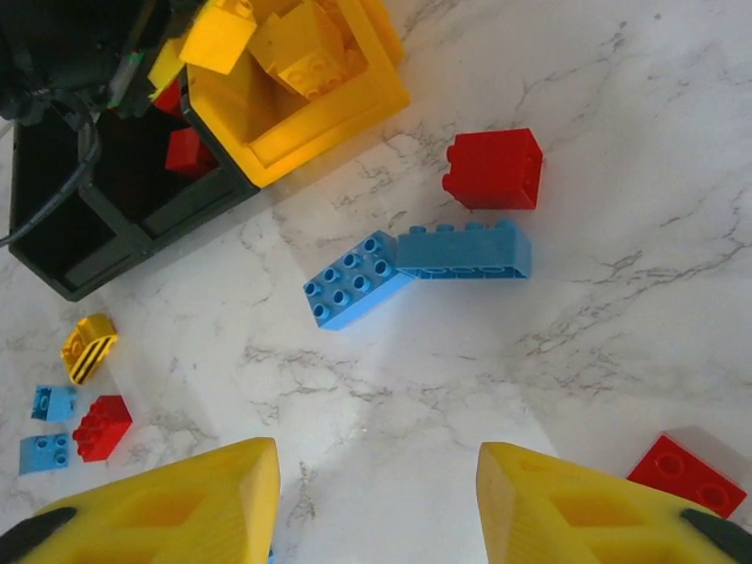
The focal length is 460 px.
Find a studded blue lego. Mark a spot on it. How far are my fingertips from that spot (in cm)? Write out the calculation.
Where the fingertips would meet: at (378, 464), depth ≈ 9.3 cm
Studded blue lego: at (45, 451), depth ≈ 41.8 cm
Ahead = object depth - fingertip depth = 41.8 - 9.3 = 32.5 cm
Right of the fingertips ≈ -30.2 cm
Down from the fingertips ≈ 11.5 cm
Total distance = √(ahead² + right² + down²) = √(32.5² + (-30.2)² + 11.5²) = 45.8 cm
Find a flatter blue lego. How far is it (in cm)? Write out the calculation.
Position in the image: (364, 276)
Edges: (340, 259), (373, 306)
Apparent size = √((373 - 340)² + (306 - 259)²) = 57 px
Actual size ≈ 3.4 cm
Distance = focal length × actual size / apparent size = 460 × 3.4 / 57 = 27.4 cm
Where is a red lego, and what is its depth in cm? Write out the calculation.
Position in the image: (495, 173)
Edges: (450, 169), (541, 169)
Apparent size = 541 - 450 = 91 px
Actual size ≈ 4.7 cm
Distance = focal length × actual size / apparent size = 460 × 4.7 / 91 = 23.8 cm
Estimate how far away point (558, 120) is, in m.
0.25
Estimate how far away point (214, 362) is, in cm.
35.2
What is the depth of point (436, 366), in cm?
25.9
